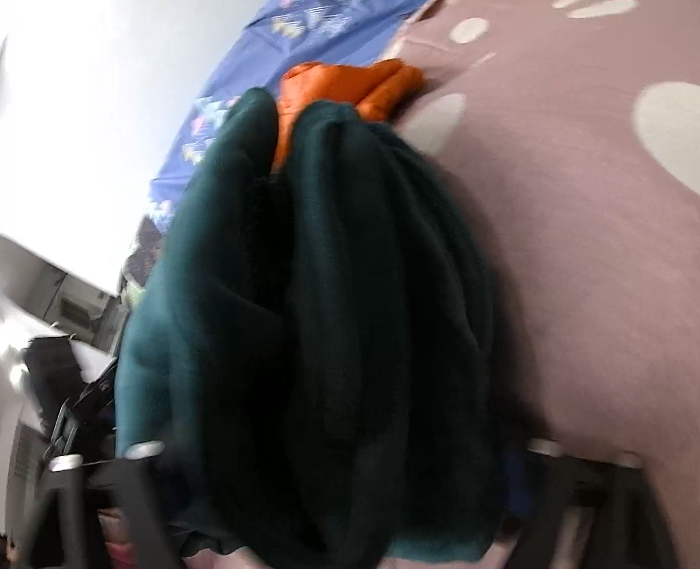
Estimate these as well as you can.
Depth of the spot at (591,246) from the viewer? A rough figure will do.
0.08 m.
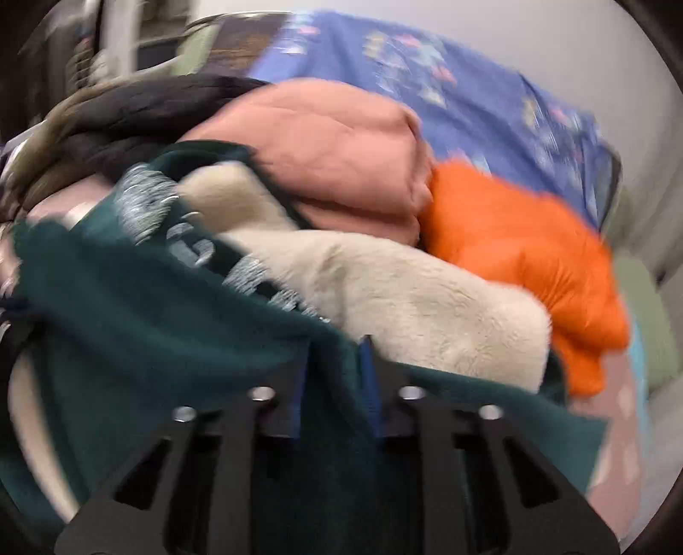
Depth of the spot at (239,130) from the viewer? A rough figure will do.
0.17 m.
